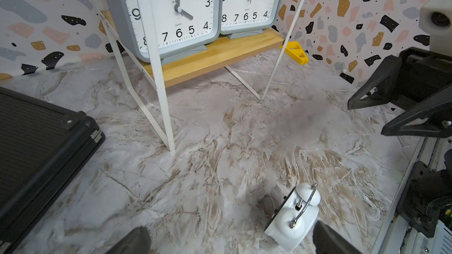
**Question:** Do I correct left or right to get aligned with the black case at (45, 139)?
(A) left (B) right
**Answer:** A

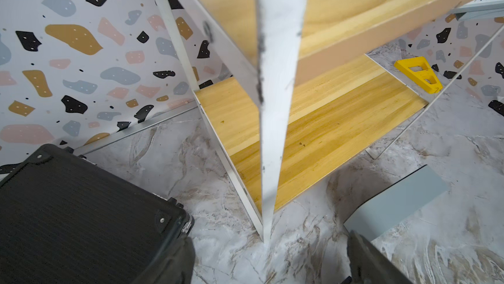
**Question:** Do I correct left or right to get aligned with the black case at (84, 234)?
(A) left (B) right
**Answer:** A

